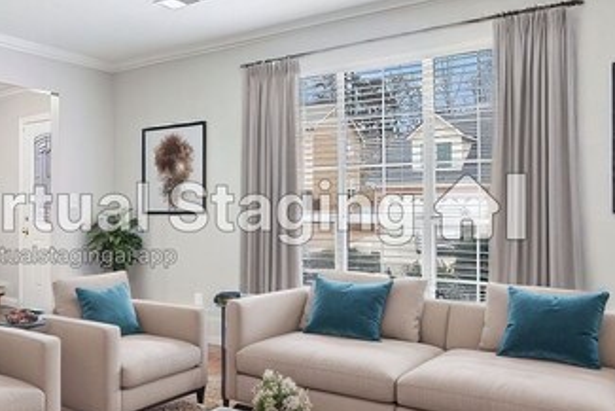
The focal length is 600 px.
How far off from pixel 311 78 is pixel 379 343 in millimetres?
2567

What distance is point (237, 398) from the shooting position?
374 centimetres

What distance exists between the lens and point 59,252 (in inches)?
230

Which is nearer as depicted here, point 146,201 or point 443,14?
point 443,14

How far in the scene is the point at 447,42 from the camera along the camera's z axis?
15.2 feet

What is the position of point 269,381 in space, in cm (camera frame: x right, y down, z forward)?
(-14, 64, 218)

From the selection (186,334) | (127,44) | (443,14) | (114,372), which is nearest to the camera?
(114,372)

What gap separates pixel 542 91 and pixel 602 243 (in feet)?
3.45

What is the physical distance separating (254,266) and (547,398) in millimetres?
3041

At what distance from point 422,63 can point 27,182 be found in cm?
554

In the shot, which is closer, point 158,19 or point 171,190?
point 158,19

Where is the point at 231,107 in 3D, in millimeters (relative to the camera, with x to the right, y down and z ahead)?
(-735, -931, 5679)

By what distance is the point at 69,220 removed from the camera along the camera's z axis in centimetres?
594

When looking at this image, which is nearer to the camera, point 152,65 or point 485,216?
point 485,216

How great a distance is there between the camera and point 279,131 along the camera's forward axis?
17.5ft

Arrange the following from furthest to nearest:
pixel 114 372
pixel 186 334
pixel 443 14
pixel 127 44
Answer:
pixel 127 44 > pixel 443 14 > pixel 186 334 > pixel 114 372

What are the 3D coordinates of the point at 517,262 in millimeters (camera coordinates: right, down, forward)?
(1389, 386, 4257)

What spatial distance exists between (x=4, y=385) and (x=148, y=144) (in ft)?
12.4

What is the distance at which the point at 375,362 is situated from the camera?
331cm

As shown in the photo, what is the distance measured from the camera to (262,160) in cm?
542

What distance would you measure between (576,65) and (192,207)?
138 inches

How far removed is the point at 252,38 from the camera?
554 cm

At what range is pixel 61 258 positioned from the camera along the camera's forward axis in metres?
5.85
